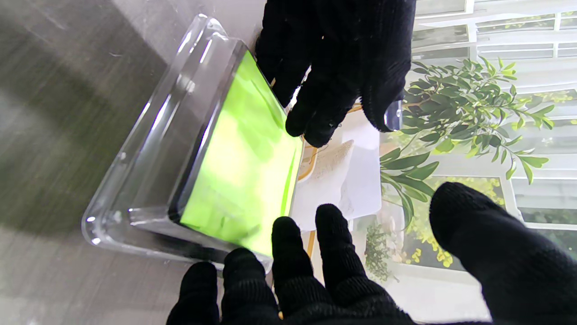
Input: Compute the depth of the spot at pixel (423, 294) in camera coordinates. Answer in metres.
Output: 0.398 metres.
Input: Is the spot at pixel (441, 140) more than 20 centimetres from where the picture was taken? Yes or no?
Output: Yes.
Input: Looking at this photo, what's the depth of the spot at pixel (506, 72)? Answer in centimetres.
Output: 53.6 centimetres.
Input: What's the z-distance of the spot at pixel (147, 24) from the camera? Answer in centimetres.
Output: 17.9 centimetres.
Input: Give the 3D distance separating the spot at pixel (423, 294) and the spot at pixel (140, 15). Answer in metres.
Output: 0.506 metres.
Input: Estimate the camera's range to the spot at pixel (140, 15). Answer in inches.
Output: 6.8 inches.
